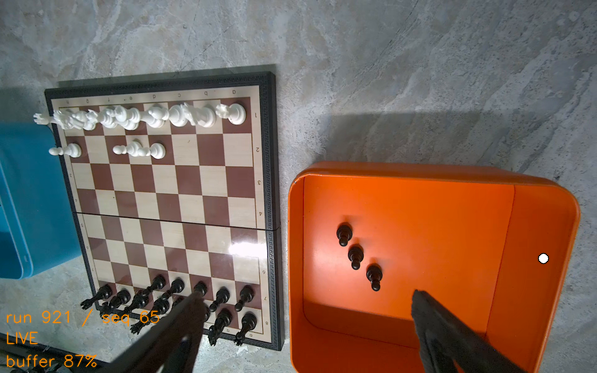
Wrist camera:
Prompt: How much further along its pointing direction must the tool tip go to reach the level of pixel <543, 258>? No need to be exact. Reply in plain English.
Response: Pixel <543, 258>: 4 cm.

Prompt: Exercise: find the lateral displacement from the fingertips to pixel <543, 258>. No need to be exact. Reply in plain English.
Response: 16 cm right, more or less.

